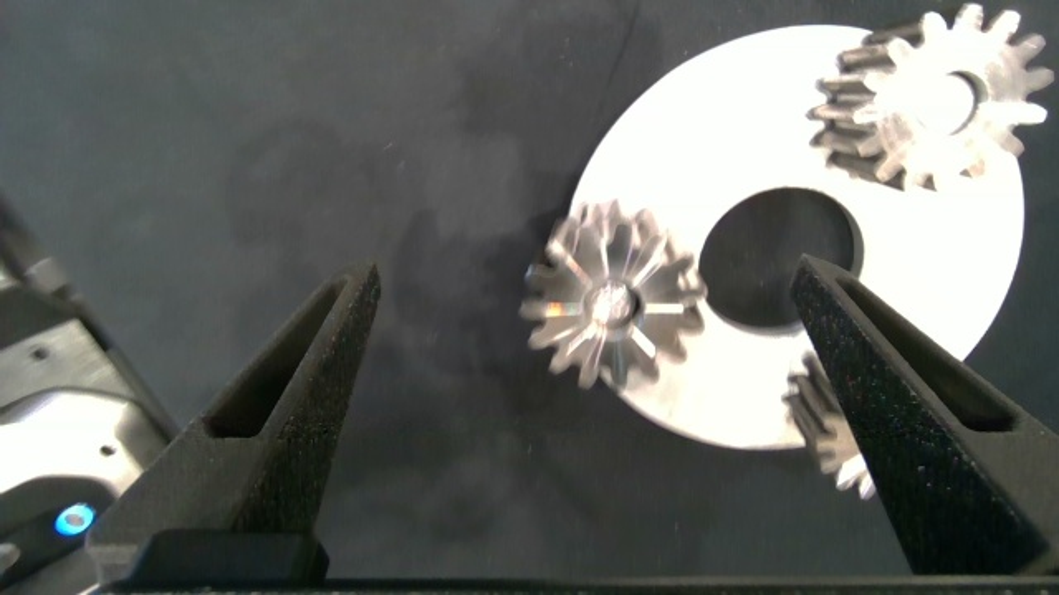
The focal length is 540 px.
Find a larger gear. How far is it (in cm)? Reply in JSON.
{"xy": [924, 108], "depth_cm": 13.0}
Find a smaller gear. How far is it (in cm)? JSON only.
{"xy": [616, 298], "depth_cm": 14.7}
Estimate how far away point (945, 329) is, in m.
0.171
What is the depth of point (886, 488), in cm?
9.2
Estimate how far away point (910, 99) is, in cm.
13.0
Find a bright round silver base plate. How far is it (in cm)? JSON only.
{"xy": [704, 146], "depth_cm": 16.1}
